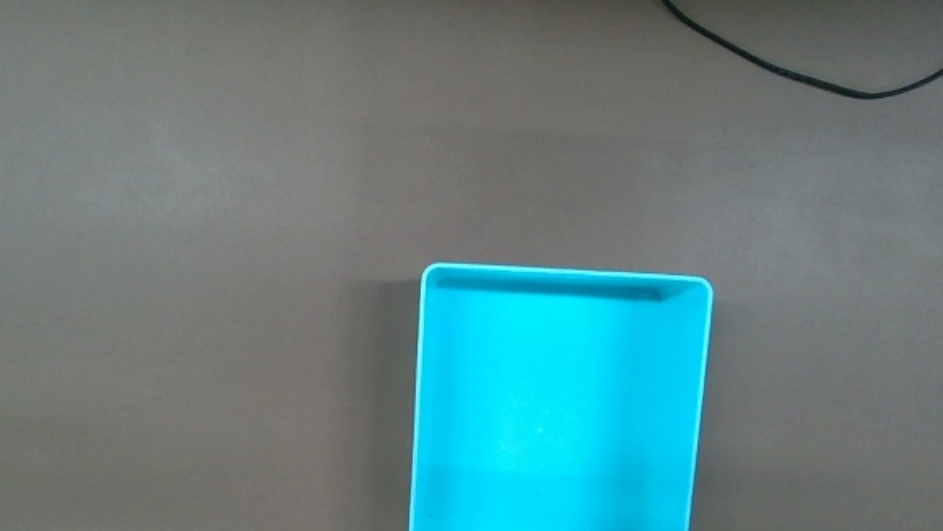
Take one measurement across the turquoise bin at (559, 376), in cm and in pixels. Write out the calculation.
Actual size ≈ 26.1 cm
Edge pixels: (414, 444), (694, 459)
Size in the image = sqrt((694 - 414)^2 + (459 - 444)^2) = 280 px
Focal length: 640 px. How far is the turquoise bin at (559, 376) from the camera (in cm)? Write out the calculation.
Depth = focal length * actual size / size in the image = 640 * 26.1 / 280 = 59.7 cm
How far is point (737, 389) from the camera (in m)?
0.624
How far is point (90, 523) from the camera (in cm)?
66.4
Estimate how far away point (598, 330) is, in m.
0.624
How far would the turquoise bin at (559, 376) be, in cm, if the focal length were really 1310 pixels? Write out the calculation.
Depth = focal length * actual size / size in the image = 1310 * 26.1 / 280 = 122.1 cm
